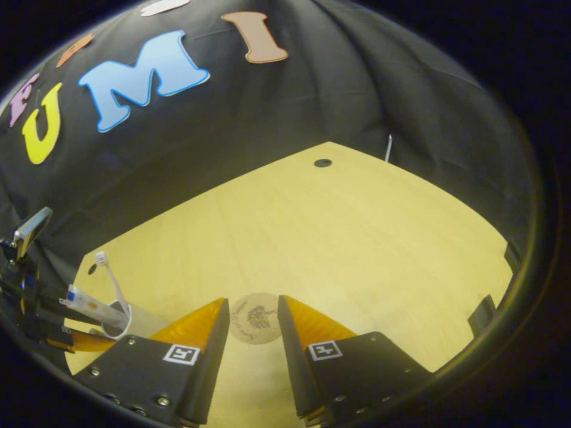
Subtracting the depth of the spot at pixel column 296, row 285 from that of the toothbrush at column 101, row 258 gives -0.112 metres.
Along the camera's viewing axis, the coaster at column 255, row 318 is 0.216 metres out.
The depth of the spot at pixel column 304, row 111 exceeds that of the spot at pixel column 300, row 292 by 0.310 metres.
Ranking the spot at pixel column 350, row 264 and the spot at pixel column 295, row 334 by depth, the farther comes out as the spot at pixel column 350, row 264.
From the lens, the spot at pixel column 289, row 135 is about 0.594 metres away.
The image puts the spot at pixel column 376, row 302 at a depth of 0.209 metres.
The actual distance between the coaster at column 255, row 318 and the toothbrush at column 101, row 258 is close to 0.213 metres.
